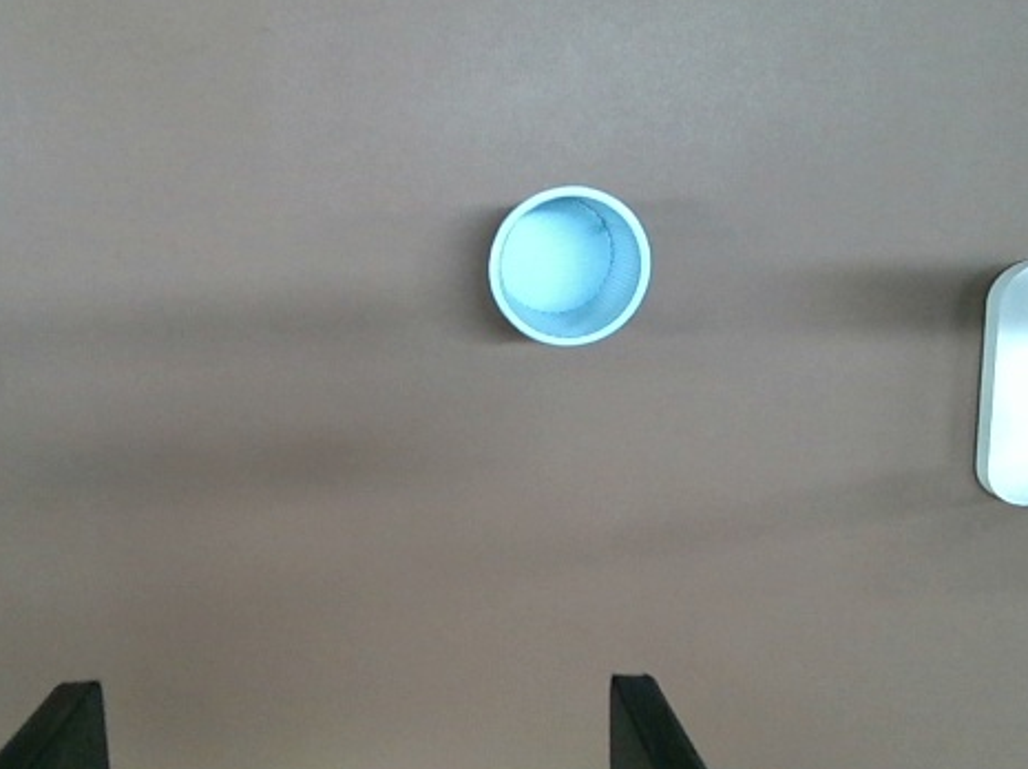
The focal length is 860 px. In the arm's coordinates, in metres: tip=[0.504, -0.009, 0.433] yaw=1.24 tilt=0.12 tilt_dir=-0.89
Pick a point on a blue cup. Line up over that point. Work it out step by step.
Blue cup: pixel (569, 266)
Spot straight below the gripper: (435, 329)
Gap right in the picture ≈ 0.090 m
Gap up in the picture ≈ 0.043 m
Picture right, in the arm's axes = (cos(yaw), sin(yaw)) = (cos(1.24), sin(1.24)) = (0.325, 0.946)
Picture up, in the arm's axes = (-sin(yaw), cos(yaw)) = (-0.946, 0.325)
Move = gap right × picture right + gap up × picture up = 0.090 × (0.325, 0.946) + 0.043 × (-0.946, 0.325) = (-0.011, 0.099) m
New position = tip + move = (0.504, -0.009) + (-0.011, 0.099) = (0.493, 0.090) m
Distance to move = √((-0.011)² + 0.099²) = 0.100 m
Lined up before moving (within 0.02 m)? 0.100 ≥ 0.02, so no
